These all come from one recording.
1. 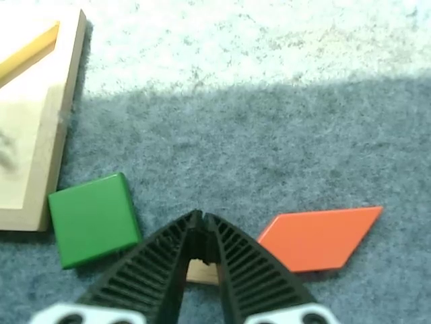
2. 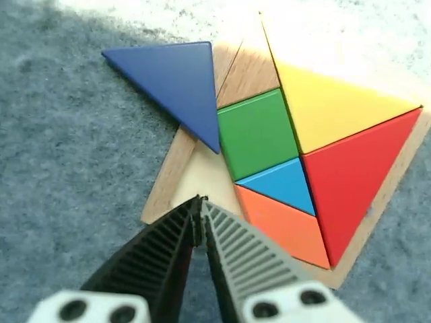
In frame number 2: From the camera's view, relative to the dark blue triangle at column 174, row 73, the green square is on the right.
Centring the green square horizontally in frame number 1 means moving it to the right.
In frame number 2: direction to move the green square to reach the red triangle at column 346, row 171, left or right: right
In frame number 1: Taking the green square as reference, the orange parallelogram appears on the right side in the photo.
